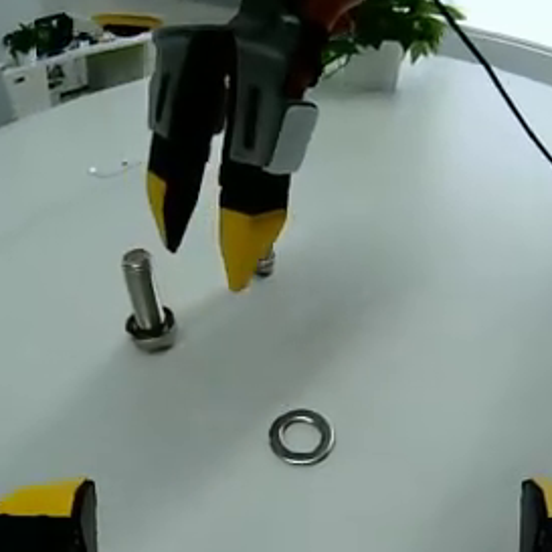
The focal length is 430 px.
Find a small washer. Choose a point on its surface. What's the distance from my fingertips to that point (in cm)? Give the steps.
Where the fingertips would meet: pixel (303, 501), depth: about 11.6 cm
Small washer: pixel (306, 417), depth: about 23.8 cm
Forward = object depth - fingertip depth = 23.8 - 11.6 = 12.2 cm
Right of the fingertips: about 0.5 cm
Down from the fingertips: about 0.8 cm
Straight-line distance = sqrt(forward^2 + right^2 + down^2) = sqrt(12.2^2 + 0.5^2 + 0.8^2) = 12.2 cm
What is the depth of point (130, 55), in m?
2.407
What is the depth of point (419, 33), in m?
0.813
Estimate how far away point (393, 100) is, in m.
0.862
